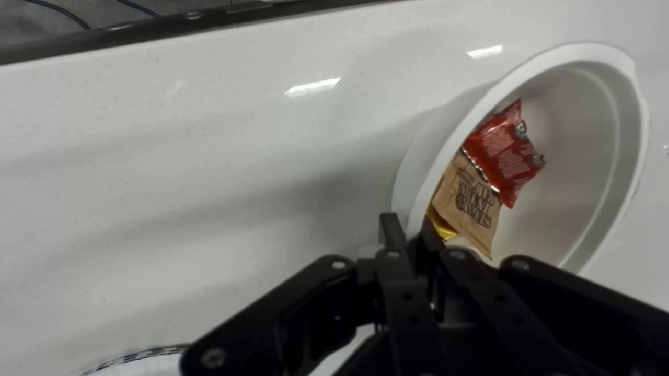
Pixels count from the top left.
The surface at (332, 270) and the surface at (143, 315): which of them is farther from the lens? The surface at (143, 315) is the farther one.
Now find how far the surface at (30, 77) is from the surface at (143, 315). About 11.6 centimetres, straight-line.
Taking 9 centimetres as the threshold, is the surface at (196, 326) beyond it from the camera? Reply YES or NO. YES
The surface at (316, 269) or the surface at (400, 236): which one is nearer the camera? The closer one is the surface at (316, 269).
